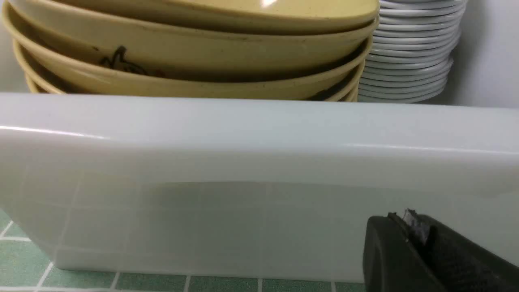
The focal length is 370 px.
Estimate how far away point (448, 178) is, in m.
0.134
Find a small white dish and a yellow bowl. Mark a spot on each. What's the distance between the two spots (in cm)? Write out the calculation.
Small white dish: pixel (420, 88), depth ≈ 35.8 cm
Yellow bowl: pixel (139, 47), depth ≈ 14.8 cm
Gap across the image ≈ 20.5 cm
Depth gap = 35.8 − 14.8 = 21.0 cm
Straight-line distance = √(gap across the image² + depth gap²) = √(20.5² + 21.0²) = 29.3 cm
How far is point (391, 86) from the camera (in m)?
0.353
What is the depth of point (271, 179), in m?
0.139
